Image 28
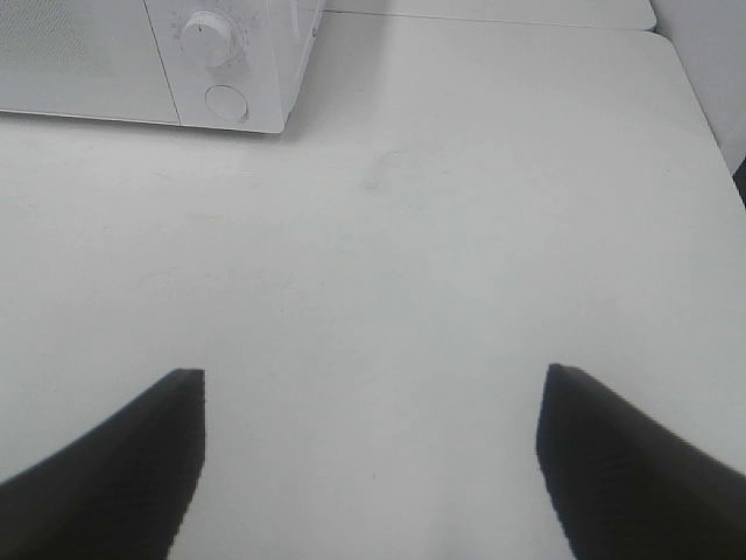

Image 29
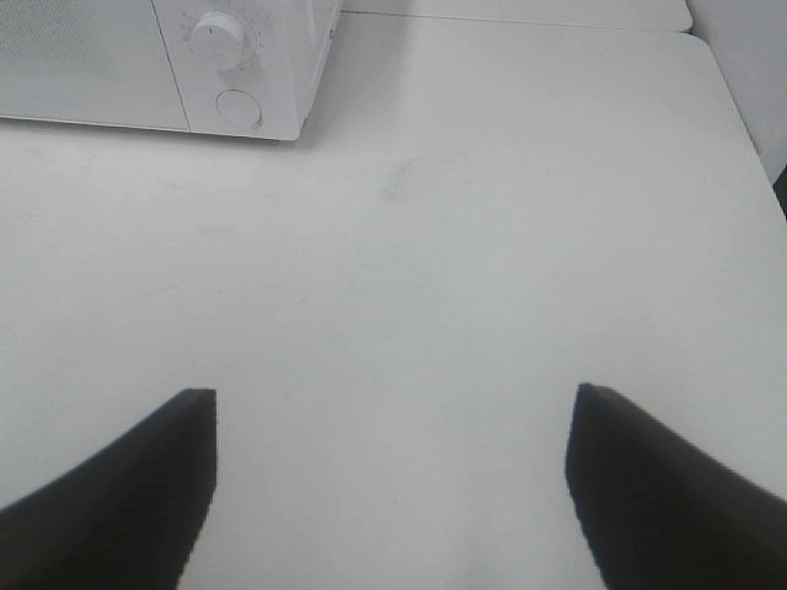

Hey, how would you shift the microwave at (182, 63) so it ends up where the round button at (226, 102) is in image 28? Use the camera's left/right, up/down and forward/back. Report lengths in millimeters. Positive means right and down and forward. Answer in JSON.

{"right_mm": 29, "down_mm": 24, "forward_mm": 25}

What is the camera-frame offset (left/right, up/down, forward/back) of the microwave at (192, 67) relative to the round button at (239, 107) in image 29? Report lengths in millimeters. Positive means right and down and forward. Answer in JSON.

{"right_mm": -29, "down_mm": -24, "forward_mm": -25}

